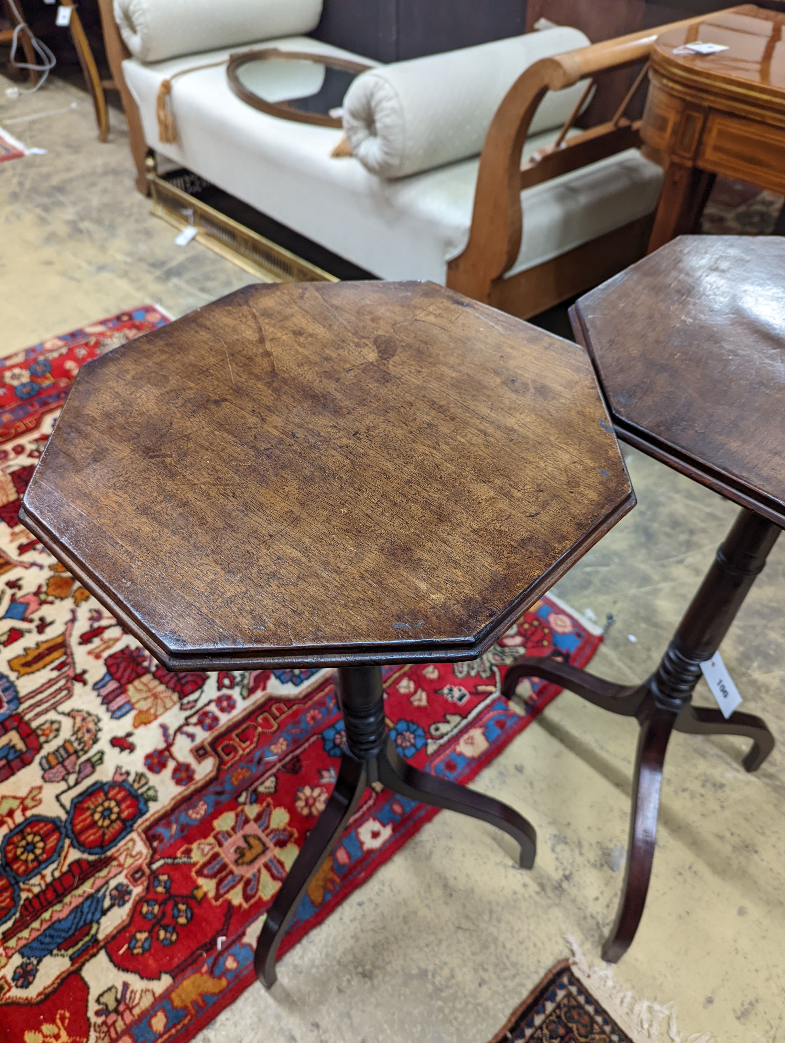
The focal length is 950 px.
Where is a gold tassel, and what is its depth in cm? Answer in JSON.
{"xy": [166, 115], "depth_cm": 241.6}
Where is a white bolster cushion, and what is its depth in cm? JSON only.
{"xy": [447, 101], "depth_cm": 180.7}
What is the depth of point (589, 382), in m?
1.11
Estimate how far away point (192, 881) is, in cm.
133.4
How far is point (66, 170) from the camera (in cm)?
290.4
